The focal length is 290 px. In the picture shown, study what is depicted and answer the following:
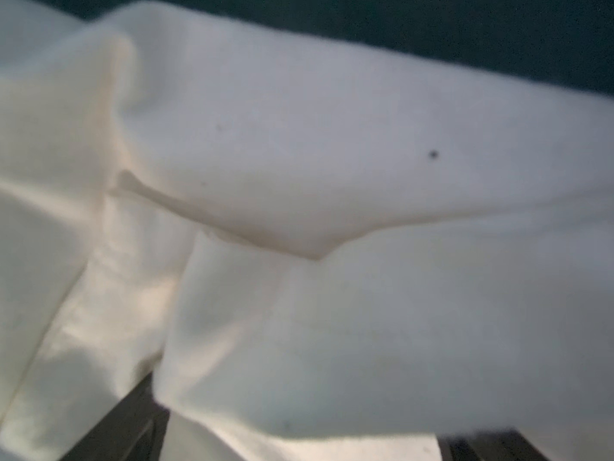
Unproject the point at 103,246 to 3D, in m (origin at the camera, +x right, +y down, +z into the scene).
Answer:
(-0.060, 0.004, 0.082)

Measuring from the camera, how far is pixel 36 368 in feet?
0.32

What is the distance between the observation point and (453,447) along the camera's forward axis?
88 mm

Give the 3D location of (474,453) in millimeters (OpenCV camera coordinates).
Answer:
(45, 56, 83)

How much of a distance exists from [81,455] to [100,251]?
47 mm

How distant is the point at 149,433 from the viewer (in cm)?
8.2

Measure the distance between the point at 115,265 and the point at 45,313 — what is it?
0.03 meters

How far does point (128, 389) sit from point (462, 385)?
108 mm

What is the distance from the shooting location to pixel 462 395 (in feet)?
0.28

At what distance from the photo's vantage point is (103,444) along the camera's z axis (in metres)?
0.06

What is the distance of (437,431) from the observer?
0.290 ft

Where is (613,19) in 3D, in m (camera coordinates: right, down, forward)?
(0.064, -0.041, 0.063)

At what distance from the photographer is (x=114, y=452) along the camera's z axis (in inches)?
2.57

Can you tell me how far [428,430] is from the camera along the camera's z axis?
0.291ft

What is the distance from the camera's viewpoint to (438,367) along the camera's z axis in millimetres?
85
